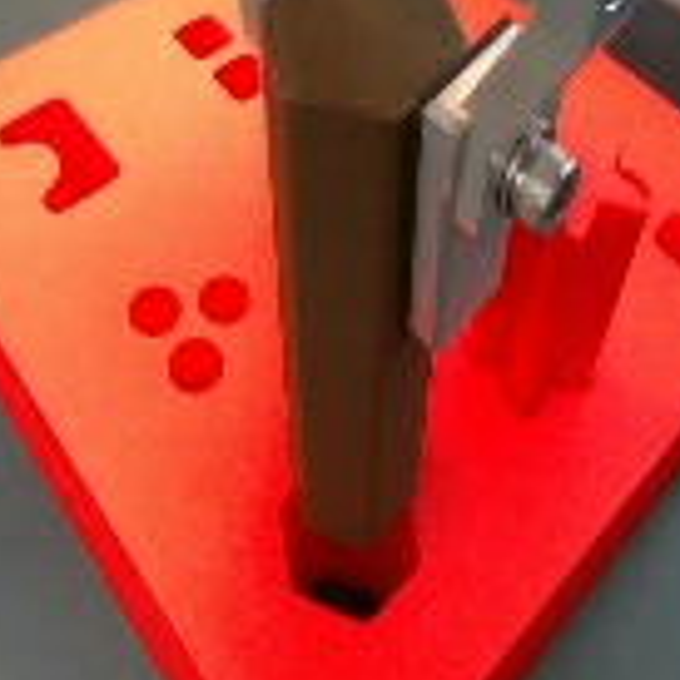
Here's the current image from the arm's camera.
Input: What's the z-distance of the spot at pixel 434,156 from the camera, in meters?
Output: approx. 0.118 meters
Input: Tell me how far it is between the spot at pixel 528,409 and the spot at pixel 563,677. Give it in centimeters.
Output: approx. 6.6 centimeters
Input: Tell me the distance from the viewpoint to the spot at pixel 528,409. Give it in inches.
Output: approx. 8.2 inches
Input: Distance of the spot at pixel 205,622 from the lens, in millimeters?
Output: approx. 177 millimeters
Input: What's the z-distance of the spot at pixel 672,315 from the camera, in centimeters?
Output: approx. 23.4 centimeters
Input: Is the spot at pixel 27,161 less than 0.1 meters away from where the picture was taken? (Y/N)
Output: N
